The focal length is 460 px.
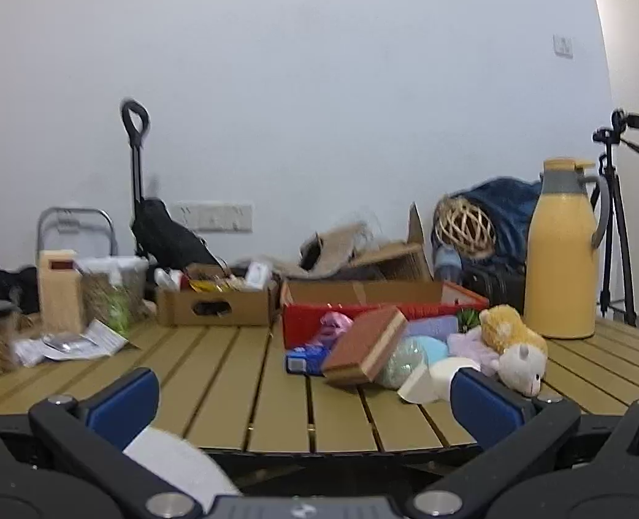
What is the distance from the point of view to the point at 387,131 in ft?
4.684

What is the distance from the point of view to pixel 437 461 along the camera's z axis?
38.0 cm

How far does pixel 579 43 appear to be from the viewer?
4.766ft

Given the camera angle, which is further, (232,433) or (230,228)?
(230,228)

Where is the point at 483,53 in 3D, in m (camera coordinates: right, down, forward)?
(0.583, -0.725, 1.430)

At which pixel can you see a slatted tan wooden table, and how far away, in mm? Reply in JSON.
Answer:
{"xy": [213, 387], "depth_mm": 518}

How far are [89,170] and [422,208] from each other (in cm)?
110.4

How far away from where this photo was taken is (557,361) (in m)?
0.589

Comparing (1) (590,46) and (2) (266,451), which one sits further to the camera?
(1) (590,46)

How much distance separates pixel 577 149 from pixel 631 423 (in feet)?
5.645

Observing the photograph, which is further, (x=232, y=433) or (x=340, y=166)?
(x=340, y=166)

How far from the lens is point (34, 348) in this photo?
1.997ft

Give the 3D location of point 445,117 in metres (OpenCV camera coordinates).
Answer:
(0.421, -0.472, 1.436)

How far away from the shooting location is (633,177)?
2.352m

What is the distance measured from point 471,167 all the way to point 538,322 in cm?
84.3

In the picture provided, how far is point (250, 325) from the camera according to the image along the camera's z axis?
829 millimetres

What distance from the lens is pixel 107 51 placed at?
1334 millimetres

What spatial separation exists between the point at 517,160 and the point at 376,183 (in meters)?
0.519
